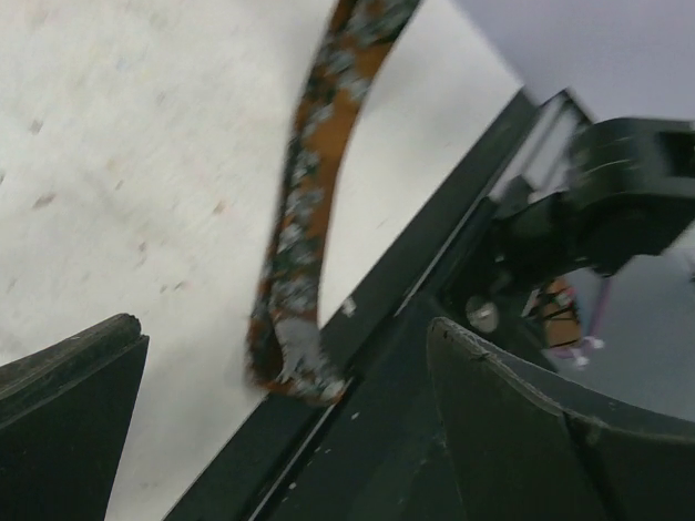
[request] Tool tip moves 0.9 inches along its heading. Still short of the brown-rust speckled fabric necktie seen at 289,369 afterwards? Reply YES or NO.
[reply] YES
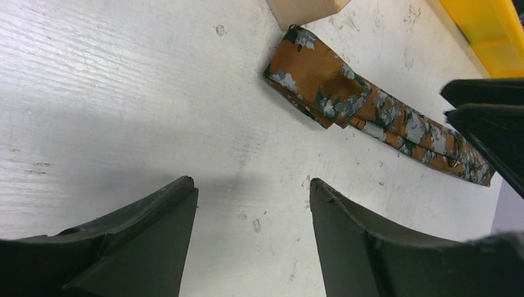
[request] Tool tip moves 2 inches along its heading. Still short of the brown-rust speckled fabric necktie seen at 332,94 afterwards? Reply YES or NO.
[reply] YES
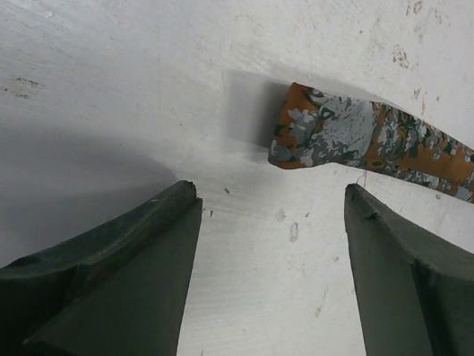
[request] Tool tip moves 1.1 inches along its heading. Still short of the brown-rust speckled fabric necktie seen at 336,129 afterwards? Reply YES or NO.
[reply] YES
